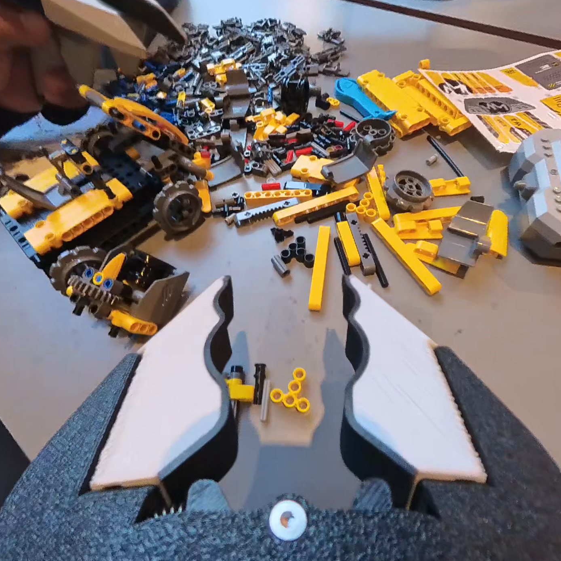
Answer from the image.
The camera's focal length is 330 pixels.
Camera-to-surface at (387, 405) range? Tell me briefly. Estimated at 7.3 cm.
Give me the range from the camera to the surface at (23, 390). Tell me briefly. Roughly 20.8 cm from the viewpoint.
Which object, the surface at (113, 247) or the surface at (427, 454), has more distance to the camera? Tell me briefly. Probably the surface at (113, 247).
